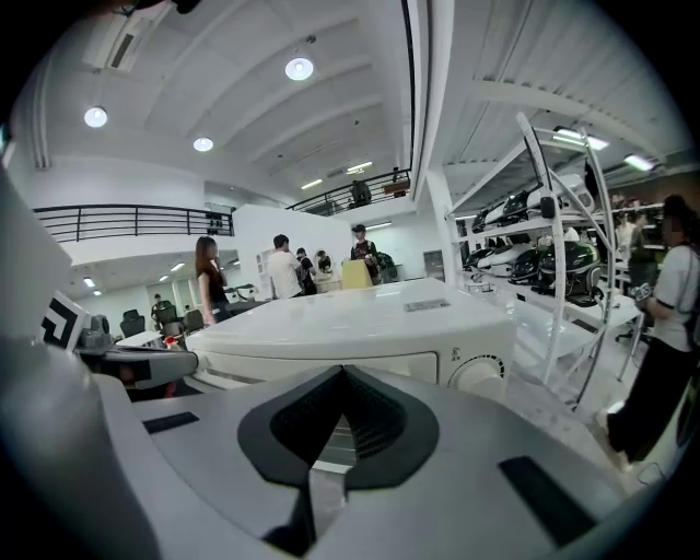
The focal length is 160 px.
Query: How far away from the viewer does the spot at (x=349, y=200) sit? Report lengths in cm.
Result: 520.9 cm
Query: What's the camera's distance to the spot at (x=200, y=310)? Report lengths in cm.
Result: 299.2 cm
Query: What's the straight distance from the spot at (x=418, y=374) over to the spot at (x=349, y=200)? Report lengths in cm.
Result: 582.4 cm
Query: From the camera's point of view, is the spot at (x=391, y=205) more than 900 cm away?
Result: no
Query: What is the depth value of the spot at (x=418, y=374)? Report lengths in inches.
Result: 4.8 in
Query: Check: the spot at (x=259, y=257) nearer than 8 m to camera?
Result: yes
